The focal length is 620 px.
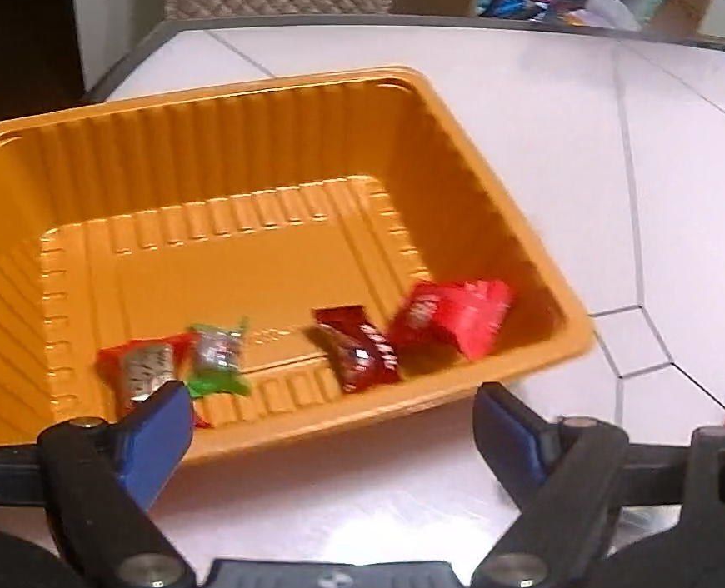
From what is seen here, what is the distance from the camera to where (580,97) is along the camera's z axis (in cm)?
52.5

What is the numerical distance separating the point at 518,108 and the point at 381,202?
185 mm

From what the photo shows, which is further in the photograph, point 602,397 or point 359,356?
point 602,397

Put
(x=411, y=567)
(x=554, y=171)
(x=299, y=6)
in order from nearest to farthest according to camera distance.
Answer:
(x=411, y=567)
(x=554, y=171)
(x=299, y=6)

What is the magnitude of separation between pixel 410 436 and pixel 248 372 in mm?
87

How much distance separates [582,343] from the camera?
26.9cm

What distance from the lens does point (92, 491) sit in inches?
3.04

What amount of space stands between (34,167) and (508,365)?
27.3 cm

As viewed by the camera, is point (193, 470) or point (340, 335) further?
point (340, 335)

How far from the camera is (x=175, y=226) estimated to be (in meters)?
0.358

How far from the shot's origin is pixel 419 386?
0.800 feet

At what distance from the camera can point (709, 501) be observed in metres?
0.072

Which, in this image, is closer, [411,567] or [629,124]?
[411,567]

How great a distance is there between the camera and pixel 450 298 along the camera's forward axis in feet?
0.984

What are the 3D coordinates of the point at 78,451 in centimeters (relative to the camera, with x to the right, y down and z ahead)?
(-4.4, 2.6, 8.8)

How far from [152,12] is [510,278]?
4.239 feet

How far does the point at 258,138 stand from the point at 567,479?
314 millimetres

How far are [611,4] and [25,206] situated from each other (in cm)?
126.1

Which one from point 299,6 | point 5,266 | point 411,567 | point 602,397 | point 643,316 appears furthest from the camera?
point 299,6

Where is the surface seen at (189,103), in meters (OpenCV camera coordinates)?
(-0.097, -0.107, 0.329)

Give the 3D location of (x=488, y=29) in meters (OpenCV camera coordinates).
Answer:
(0.130, -0.263, 0.575)

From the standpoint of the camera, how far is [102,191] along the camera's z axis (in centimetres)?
34.0

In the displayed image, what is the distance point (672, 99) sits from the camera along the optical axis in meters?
0.559
